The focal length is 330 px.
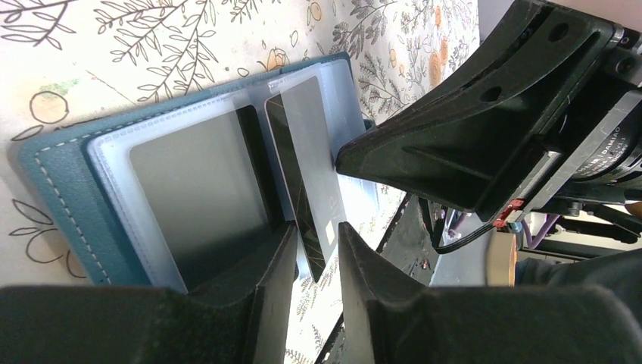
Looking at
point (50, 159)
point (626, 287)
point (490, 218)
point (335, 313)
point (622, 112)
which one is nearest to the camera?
point (50, 159)

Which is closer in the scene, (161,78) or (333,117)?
(161,78)

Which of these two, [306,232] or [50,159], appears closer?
[50,159]

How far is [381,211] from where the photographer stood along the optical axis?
0.833ft

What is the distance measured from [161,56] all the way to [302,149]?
0.066 meters

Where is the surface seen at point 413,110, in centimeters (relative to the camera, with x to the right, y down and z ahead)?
(4.7, -3.9, 16.7)

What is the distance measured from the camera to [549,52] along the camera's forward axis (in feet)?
0.437

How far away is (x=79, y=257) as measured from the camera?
0.285 feet

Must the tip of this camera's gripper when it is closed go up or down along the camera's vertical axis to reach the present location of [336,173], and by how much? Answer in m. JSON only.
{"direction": "up", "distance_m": 0.025}

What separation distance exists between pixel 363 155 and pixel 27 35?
0.430 feet

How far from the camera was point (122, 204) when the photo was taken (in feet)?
0.298

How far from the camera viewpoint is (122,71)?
9.8 cm

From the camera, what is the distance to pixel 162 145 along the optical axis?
3.91 inches

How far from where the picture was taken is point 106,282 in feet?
0.300

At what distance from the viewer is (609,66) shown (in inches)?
5.14

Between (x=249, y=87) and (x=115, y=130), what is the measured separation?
0.173ft

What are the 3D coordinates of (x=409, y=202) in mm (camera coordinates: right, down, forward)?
(79, 16, 297)

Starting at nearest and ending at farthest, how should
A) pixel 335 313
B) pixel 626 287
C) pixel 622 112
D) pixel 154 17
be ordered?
1. pixel 154 17
2. pixel 622 112
3. pixel 335 313
4. pixel 626 287

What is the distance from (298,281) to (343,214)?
0.044 meters

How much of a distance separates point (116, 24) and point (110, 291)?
3.70 inches

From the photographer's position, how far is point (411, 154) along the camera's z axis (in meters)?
0.170

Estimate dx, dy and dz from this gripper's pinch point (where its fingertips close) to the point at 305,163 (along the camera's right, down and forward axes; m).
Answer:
(-0.006, -0.029, 0.001)

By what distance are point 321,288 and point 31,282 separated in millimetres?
137

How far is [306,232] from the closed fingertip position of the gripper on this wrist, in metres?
0.006

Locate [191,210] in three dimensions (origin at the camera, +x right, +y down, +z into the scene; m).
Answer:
(-0.044, 0.008, 0.109)

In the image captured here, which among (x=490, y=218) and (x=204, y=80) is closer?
(x=204, y=80)

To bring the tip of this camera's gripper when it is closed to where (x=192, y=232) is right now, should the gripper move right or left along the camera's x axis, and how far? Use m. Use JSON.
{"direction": "left", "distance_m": 0.042}
